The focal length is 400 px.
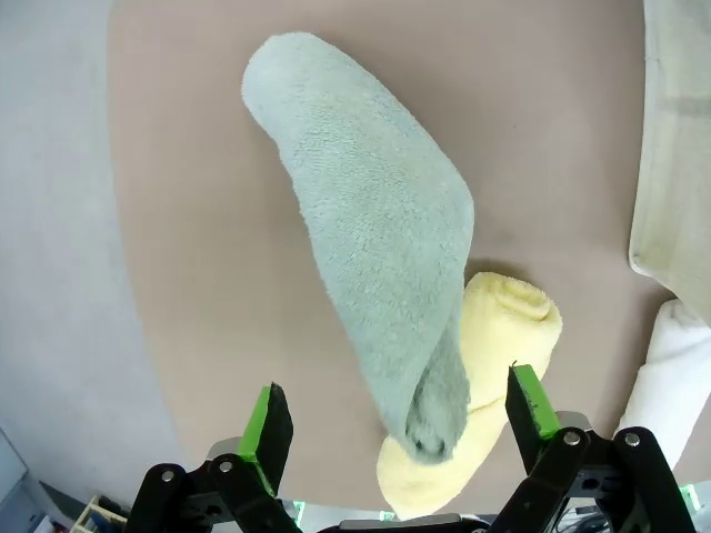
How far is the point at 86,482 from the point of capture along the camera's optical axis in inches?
92.94

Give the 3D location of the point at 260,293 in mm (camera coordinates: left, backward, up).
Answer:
(81, -346, -19)

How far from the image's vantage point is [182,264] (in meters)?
0.345

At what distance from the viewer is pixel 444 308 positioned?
0.475ft

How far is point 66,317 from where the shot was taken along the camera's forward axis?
1582 mm

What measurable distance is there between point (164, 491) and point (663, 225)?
0.326 meters

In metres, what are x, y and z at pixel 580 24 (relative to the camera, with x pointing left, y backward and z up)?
(-0.166, -0.221, 0.180)

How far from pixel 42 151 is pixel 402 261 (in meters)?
1.762

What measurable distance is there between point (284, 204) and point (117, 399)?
1.990 m

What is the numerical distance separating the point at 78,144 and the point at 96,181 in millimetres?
167

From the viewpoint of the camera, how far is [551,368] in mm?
336

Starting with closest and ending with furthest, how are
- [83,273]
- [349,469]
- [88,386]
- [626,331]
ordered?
[626,331] → [349,469] → [83,273] → [88,386]

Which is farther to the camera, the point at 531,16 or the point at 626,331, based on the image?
the point at 626,331

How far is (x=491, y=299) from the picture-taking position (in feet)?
0.850

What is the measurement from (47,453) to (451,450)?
361.0 centimetres

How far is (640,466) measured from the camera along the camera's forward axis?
7.3 cm

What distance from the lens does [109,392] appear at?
175.0 centimetres

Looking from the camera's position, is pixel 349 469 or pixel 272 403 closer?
pixel 272 403

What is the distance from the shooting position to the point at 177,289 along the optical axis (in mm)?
357

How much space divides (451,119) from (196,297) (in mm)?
269

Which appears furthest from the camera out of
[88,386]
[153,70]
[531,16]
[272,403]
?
[88,386]

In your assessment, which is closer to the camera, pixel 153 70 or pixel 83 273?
pixel 153 70

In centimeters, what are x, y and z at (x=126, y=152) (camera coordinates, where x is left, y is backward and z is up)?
(20.2, -31.0, 10.6)
